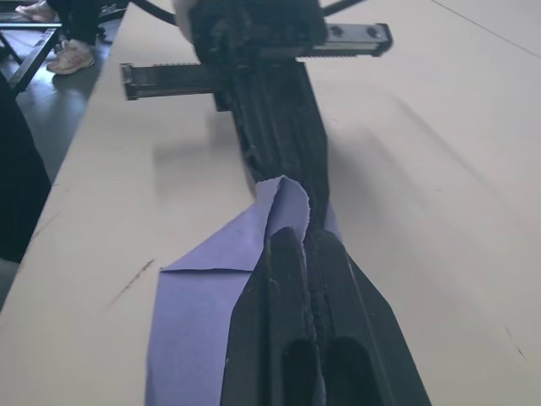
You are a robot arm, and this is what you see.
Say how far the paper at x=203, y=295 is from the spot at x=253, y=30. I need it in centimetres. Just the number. 9.8
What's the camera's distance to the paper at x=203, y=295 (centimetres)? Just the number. 11.5
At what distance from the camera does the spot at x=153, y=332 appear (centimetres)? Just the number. 10.5
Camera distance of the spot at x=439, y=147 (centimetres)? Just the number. 19.5
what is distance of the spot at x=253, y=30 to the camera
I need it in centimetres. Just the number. 12.2
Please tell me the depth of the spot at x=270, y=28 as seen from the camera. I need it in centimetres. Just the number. 12.3
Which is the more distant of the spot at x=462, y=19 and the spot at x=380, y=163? spot at x=462, y=19
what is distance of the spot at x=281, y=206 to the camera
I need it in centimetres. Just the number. 12.1
